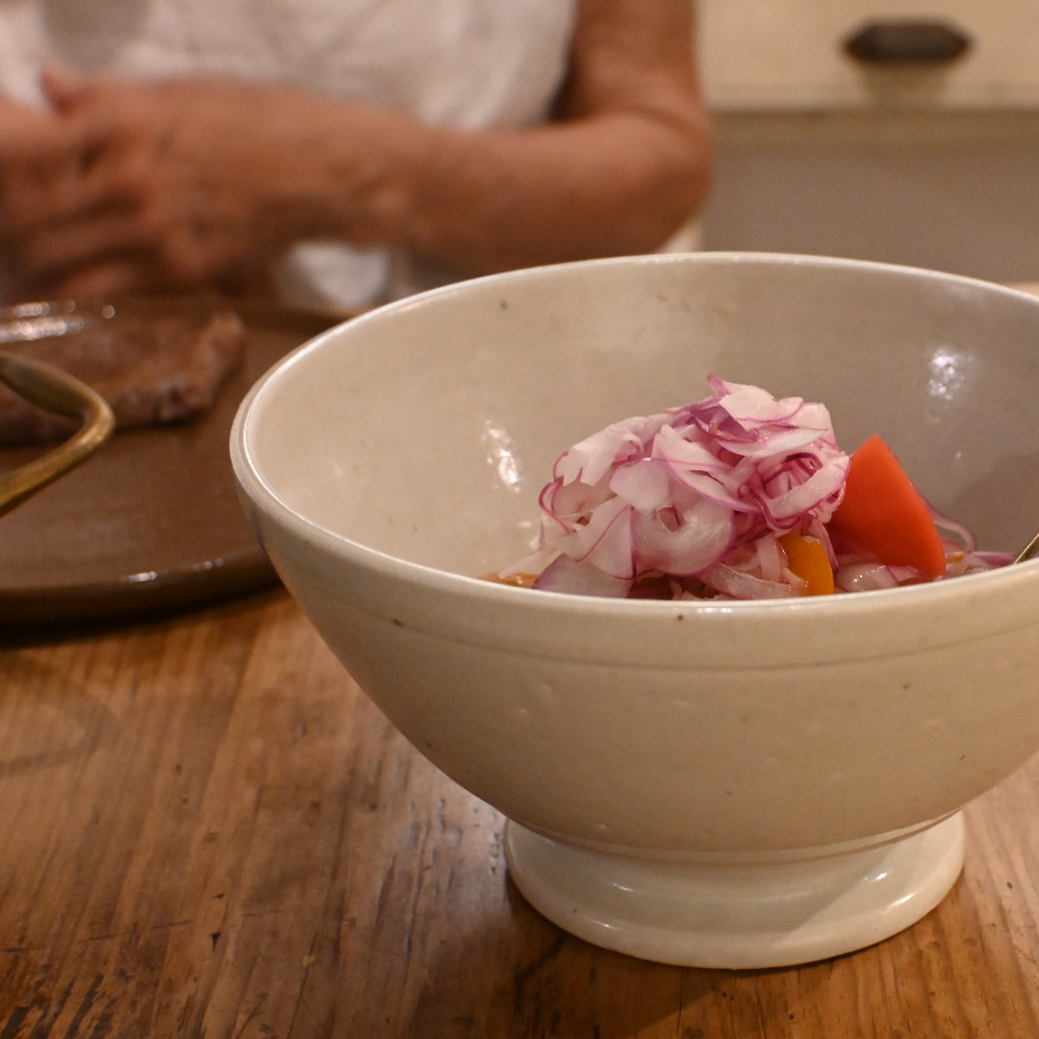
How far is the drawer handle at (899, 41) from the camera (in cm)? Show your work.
Endpoints: (843, 42), (971, 42)
Real span ≈ 8.6 cm
Apparent span = 971 - 843 = 128 px
Focal length ≈ 2280 px
Distance = focal length × real span / apparent span = 2280 × 8.6 / 128 = 153.2 cm
